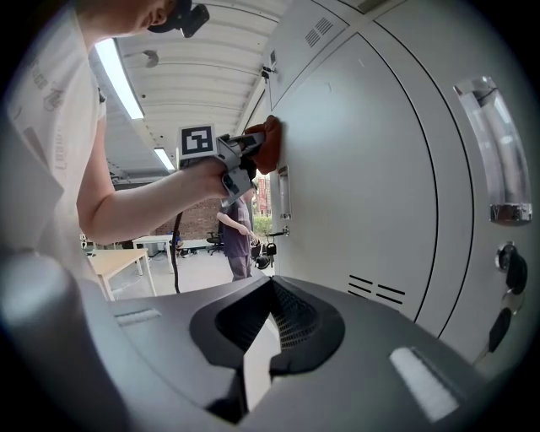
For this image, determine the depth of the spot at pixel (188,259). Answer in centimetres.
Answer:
About 326 centimeters from the camera.
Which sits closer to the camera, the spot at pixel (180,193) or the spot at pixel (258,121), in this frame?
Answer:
Going with the spot at pixel (180,193).
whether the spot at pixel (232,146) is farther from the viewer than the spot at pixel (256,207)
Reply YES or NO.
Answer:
NO
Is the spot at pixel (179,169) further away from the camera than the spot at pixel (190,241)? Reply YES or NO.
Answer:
NO
